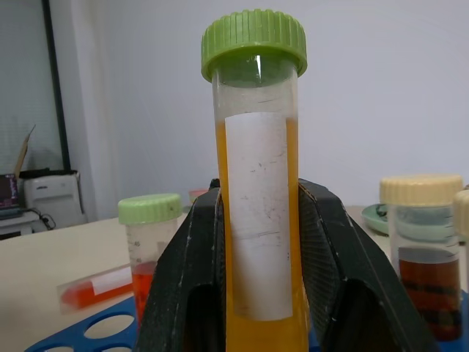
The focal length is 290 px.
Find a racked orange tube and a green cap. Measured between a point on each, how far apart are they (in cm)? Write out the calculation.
Racked orange tube: pixel (253, 49), depth ≈ 7.8 cm
Green cap: pixel (154, 208), depth ≈ 15.3 cm
Difference in the image plane ≈ 6.9 cm
Depth difference = 15.3 - 7.8 = 7.5 cm
Distance = √(difference in the image plane² + depth difference²) = √(6.9² + 7.5²) = 10.2 cm
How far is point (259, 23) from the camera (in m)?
0.076
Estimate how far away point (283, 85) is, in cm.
8.2
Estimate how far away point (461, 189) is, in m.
0.130
